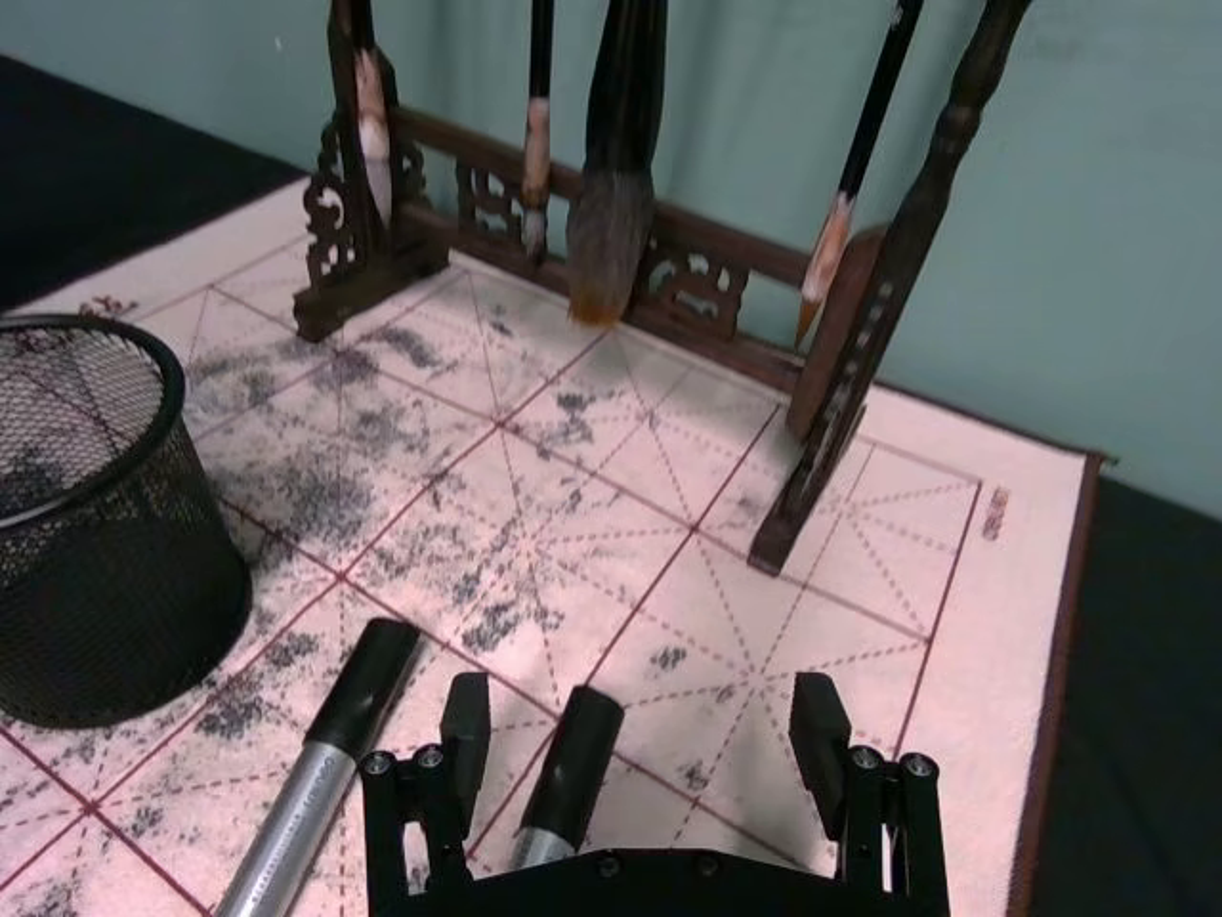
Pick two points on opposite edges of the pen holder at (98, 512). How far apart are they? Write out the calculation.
Physical size ≈ 12.2 cm
Edge pixels: (126, 323), (126, 719)
Apparent size = 719 - 323 = 396 px
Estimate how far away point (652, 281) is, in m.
0.313
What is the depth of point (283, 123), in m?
0.507
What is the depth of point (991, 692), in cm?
26.3
